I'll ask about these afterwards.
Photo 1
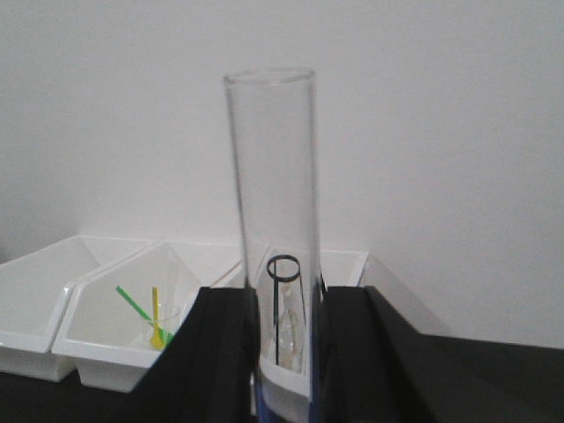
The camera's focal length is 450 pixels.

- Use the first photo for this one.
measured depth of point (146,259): 62.4cm
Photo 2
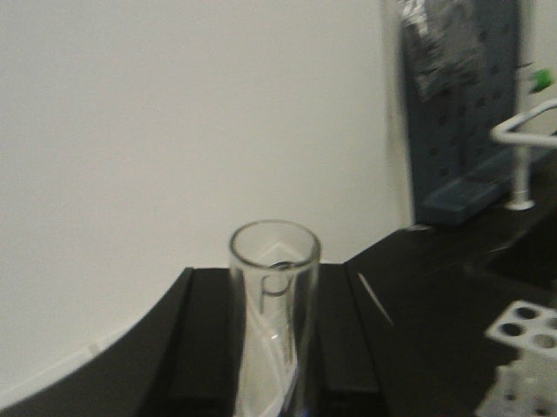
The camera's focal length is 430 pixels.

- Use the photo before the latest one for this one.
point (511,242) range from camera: 54.5cm
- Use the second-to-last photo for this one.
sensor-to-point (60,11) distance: 65.9cm
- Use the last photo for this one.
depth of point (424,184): 89.4cm
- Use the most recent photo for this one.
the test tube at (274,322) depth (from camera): 9.8cm
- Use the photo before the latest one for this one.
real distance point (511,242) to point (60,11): 69.6cm
